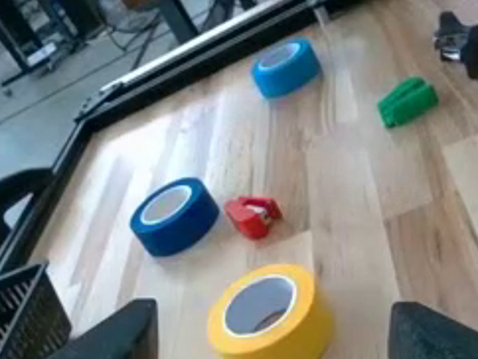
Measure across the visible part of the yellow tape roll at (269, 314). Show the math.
Physical size: about 5.7 cm
Opposite edges: (215, 352), (321, 299)
Size in the image = sqrt((321 - 215)^2 + (352 - 299)^2) = 119 px
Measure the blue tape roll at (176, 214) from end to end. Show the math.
Physical size: about 5.8 cm
Opposite edges: (140, 240), (208, 195)
Size in the image = sqrt((208 - 140)^2 + (240 - 195)^2) = 82 px
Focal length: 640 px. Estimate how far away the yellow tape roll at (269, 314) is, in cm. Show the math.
Distance from the camera = focal length * physical size / size in the image = 640 * 5.7 / 119 = 30.7 cm
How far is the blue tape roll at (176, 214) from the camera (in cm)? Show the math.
Distance from the camera = focal length * physical size / size in the image = 640 * 5.8 / 82 = 45.3 cm
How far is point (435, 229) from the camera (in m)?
0.337
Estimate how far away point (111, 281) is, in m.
0.473
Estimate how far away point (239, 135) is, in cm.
56.2
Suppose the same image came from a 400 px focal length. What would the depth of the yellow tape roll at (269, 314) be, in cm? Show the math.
Distance from the camera = focal length * physical size / size in the image = 400 * 5.7 / 119 = 19.2 cm
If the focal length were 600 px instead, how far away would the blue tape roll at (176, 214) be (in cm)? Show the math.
Distance from the camera = focal length * physical size / size in the image = 600 * 5.8 / 82 = 42.4 cm
